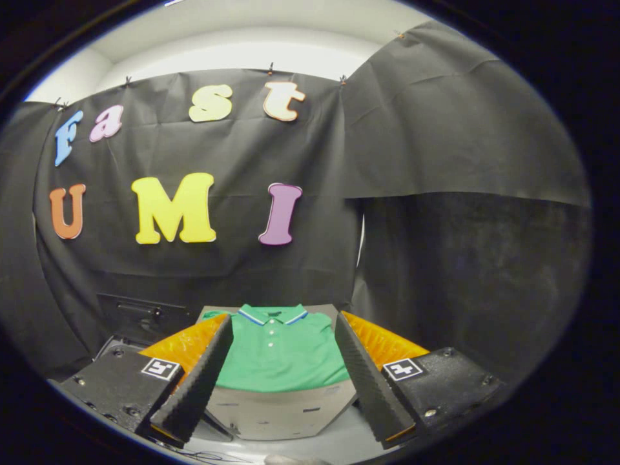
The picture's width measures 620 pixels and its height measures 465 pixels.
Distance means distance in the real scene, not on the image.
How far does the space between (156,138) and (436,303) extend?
4.066 ft

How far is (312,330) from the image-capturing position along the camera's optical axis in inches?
14.91

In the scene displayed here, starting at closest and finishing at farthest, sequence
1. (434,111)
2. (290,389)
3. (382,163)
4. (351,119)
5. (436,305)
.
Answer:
(290,389)
(434,111)
(436,305)
(382,163)
(351,119)

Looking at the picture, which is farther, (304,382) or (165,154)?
(165,154)

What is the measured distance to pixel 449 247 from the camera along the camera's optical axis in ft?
1.515

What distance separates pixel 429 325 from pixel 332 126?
3.212ft

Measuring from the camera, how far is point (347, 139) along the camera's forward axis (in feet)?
2.598

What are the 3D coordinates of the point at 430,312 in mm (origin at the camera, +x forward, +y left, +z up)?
(509, -375, -272)

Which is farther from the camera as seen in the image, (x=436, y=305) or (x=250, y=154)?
(x=250, y=154)

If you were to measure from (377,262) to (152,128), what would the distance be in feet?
3.804

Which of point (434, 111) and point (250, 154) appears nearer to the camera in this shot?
point (434, 111)

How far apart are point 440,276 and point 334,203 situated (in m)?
0.542

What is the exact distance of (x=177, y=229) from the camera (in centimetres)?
72.0

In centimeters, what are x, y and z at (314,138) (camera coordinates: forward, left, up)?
(82.7, -2.8, 47.1)

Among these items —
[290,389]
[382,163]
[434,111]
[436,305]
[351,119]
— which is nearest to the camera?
[290,389]

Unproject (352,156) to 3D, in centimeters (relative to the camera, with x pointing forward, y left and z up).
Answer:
(76.5, -17.6, 34.3)

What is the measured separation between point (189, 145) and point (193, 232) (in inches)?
16.48

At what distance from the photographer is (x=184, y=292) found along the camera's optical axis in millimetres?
769

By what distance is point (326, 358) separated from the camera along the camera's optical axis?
0.958 feet

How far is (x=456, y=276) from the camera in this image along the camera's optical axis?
1.423 ft

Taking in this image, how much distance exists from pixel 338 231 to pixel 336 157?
1.216ft

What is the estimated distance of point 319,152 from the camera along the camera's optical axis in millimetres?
854

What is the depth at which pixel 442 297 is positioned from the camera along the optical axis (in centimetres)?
47.6
